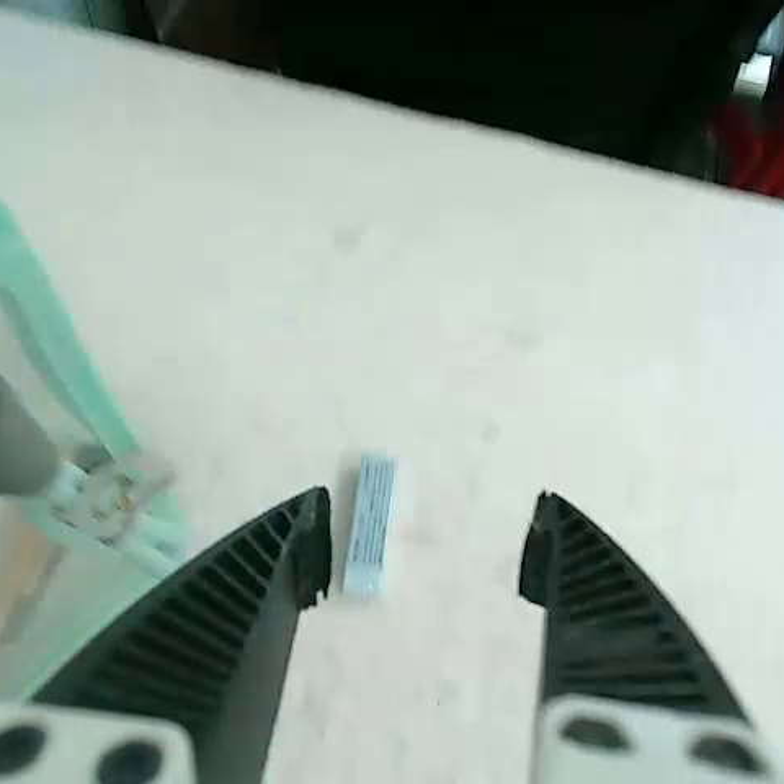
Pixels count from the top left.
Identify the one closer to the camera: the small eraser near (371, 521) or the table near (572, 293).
The small eraser
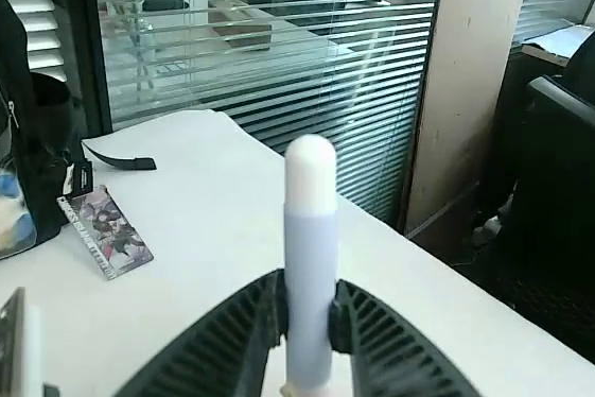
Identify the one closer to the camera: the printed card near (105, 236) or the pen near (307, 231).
The pen
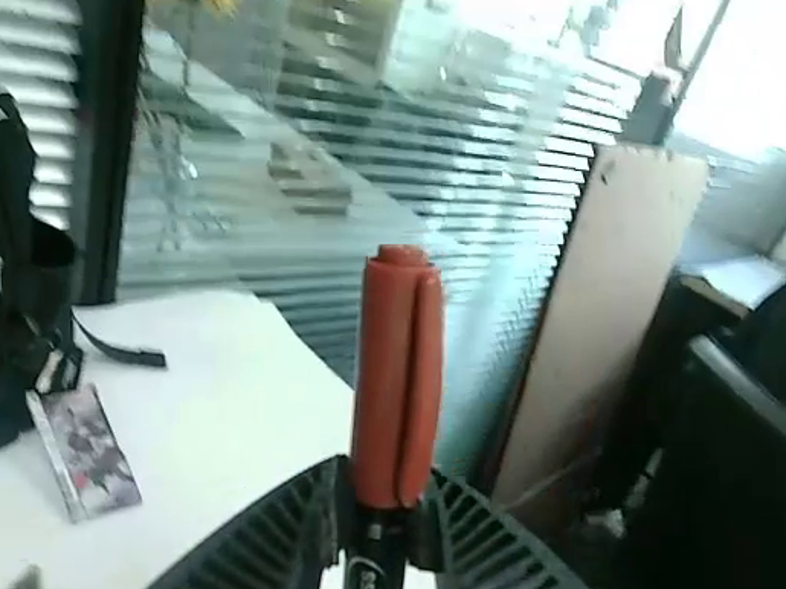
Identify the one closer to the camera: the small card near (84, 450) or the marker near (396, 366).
The marker
